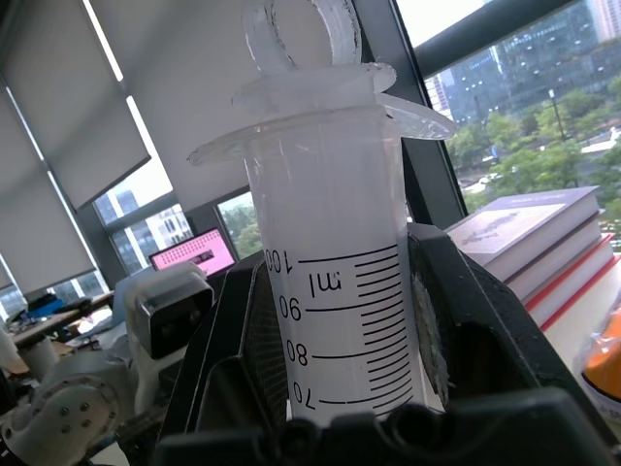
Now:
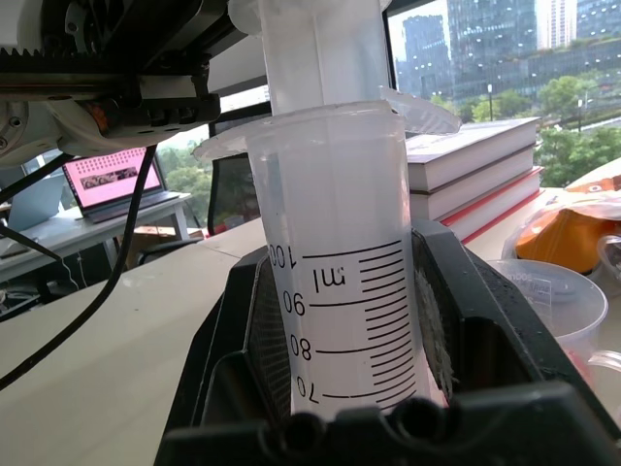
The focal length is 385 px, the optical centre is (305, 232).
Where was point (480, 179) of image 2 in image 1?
[542, 265]
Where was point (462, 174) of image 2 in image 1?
[520, 265]
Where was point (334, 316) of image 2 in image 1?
moved
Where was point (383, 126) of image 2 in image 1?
moved
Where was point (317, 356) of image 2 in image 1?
moved
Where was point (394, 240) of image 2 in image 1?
moved
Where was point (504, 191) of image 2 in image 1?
[571, 271]
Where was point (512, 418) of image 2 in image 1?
on the gripper
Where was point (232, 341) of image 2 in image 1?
on the gripper
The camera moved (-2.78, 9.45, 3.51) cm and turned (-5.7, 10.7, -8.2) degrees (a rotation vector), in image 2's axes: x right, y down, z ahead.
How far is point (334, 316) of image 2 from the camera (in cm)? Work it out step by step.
Same point in image 1: it moved, so can't triangulate
Depth by eye ≈ 8.2 cm
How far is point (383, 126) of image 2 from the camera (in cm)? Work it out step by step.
Same point in image 1: it moved, so can't triangulate
Depth by eye ≈ 7.9 cm
